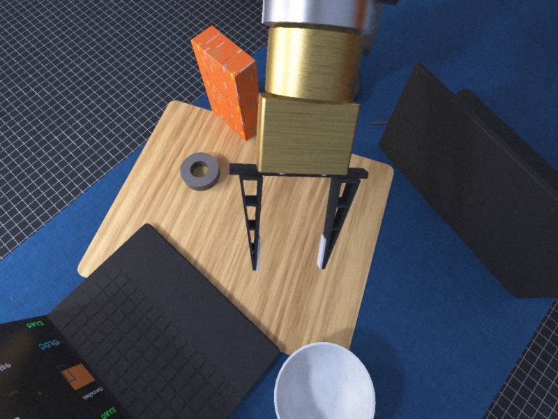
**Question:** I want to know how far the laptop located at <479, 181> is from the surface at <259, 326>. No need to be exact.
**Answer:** Somewhere around 369 millimeters.

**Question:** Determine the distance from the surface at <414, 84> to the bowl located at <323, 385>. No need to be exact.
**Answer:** 431 millimeters or so.

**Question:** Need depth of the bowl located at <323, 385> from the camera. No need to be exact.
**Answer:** The bowl located at <323, 385> sits about 462 millimeters away.

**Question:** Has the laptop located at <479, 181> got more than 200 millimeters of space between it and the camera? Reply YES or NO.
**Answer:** YES

